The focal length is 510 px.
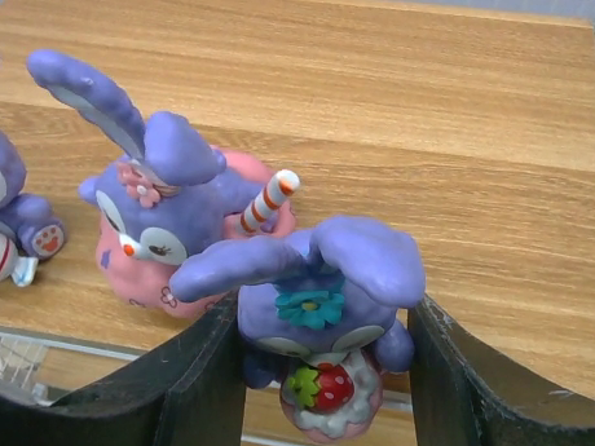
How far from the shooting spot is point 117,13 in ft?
0.835

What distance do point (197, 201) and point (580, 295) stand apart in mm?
125

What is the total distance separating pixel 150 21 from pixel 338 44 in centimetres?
9.1

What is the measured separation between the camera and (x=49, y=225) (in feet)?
0.565

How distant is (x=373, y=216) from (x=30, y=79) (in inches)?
6.48

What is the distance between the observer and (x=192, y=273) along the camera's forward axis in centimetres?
8.9

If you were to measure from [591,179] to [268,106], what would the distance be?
130mm

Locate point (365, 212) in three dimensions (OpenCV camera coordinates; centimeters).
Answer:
(2.5, -0.4, 18.3)

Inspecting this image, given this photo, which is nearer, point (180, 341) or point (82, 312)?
point (180, 341)

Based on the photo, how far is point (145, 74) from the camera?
23.0 cm

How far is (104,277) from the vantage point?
6.91 inches

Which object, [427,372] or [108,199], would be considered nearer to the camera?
[427,372]

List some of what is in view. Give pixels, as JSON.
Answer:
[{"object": "purple bunny", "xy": [336, 265]}]

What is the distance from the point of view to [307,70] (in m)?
0.225

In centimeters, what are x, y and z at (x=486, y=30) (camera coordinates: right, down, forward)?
(8.8, -9.0, 23.3)

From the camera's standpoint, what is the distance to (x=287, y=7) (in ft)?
0.822

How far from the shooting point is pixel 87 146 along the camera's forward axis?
0.209 metres

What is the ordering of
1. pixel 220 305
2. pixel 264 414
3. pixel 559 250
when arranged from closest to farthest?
1. pixel 220 305
2. pixel 559 250
3. pixel 264 414
